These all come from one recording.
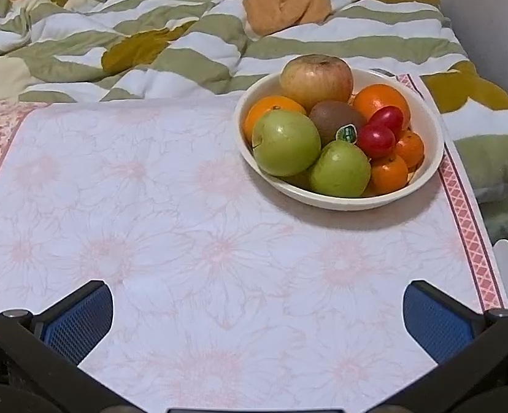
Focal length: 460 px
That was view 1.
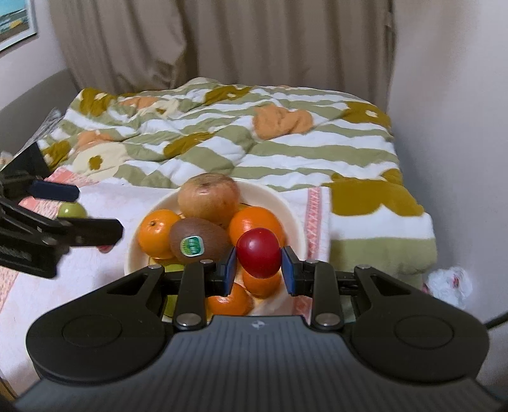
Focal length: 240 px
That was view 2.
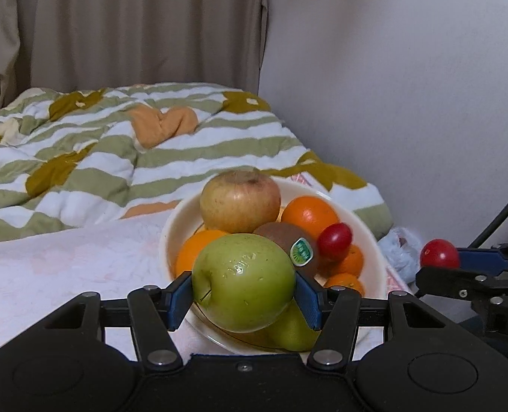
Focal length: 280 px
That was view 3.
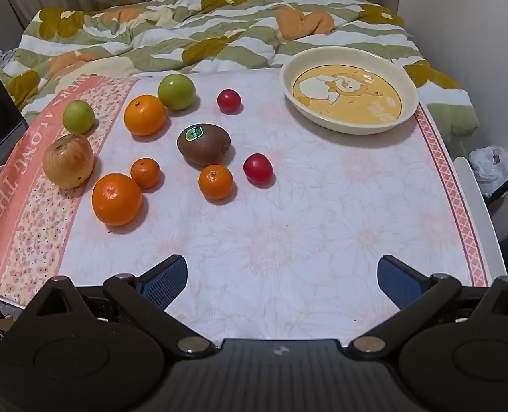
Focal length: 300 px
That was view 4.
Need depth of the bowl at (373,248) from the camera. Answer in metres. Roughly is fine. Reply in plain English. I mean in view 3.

The depth is 0.26 m.

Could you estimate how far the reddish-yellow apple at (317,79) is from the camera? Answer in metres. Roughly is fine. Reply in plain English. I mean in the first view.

That's 0.42 m.

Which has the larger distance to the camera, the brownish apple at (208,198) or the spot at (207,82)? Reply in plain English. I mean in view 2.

The spot at (207,82) is deeper.

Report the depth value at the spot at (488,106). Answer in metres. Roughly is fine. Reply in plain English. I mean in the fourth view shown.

The depth is 0.67 m.

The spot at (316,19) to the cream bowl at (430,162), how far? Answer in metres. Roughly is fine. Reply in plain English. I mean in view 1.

It's about 0.69 m.

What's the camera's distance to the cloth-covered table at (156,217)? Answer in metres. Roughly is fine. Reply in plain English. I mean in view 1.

Roughly 0.40 m.

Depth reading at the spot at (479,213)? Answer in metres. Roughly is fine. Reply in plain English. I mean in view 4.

About 0.26 m.

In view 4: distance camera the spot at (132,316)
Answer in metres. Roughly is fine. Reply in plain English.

Depth: 0.07 m.

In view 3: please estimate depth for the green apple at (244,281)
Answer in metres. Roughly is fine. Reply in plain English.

Depth: 0.12 m.

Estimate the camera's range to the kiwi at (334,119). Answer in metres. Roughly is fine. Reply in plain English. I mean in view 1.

Maybe 0.39 m.

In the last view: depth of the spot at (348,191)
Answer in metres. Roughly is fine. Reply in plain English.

Somewhere near 0.32 m.

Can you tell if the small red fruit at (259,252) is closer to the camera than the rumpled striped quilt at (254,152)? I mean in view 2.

Yep

